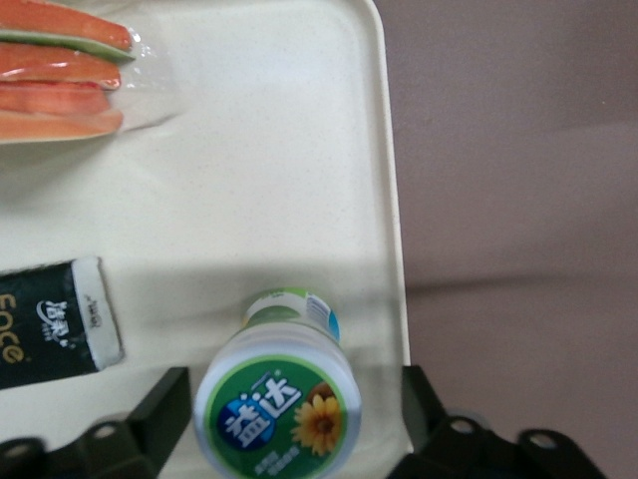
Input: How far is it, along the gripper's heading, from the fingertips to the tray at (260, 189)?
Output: About 0.051 meters.
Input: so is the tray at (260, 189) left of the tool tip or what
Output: Yes.
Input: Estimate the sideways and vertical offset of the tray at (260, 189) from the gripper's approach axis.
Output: 0.023 meters to the left, 0.073 meters up.
